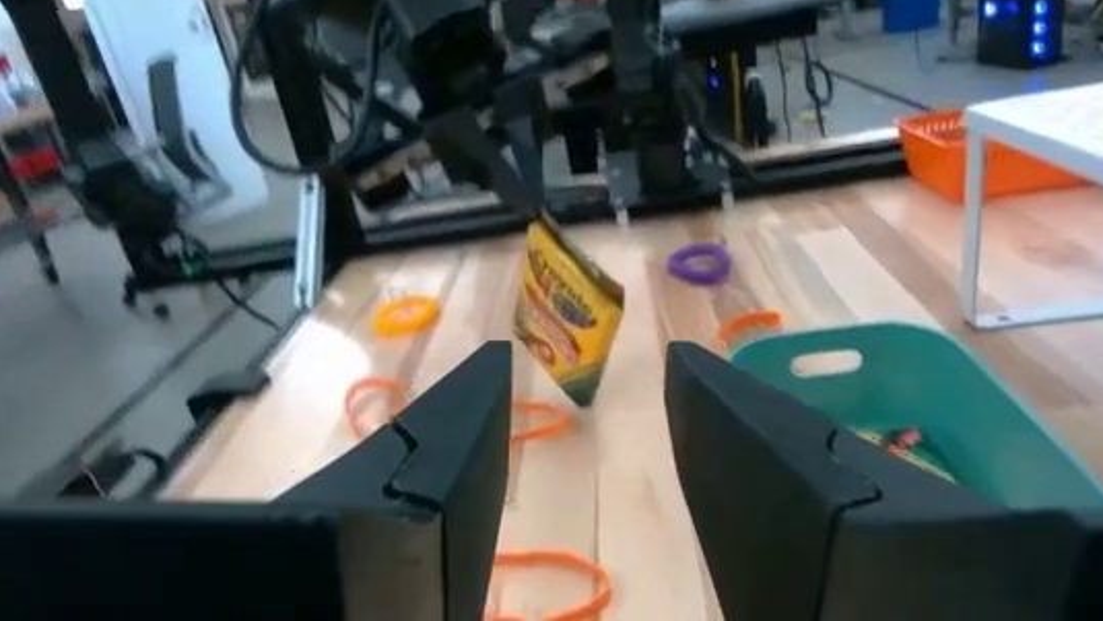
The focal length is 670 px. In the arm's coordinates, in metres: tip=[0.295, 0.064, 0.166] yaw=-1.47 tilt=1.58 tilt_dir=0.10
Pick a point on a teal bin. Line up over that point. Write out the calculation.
Teal bin: at (918, 384)
Going straight down, the gripper lands: below the image
Error right in the image ≈ 0.150 m
Error up in the image ≈ 0.181 m
Image right, in the arm's axes = (cos(yaw), sin(yaw)) = (cos(-1.47), sin(-1.47)) = (0.101, -0.995)
Image up, in the arm's axes = (-sin(yaw), cos(yaw)) = (0.995, 0.101)
Move = error right * image right + error up * image up = 0.150 * (0.101, -0.995) + 0.181 * (0.995, 0.101) = (0.195, -0.131) m
New position = tip + move = (0.295, 0.064) + (0.195, -0.131) = (0.490, -0.067) m
Distance to move = sqrt(0.195^2 + (-0.131)^2) = 0.235 m
Lined up to begin with (within 0.02 m)? 0.235 >= 0.02, so no
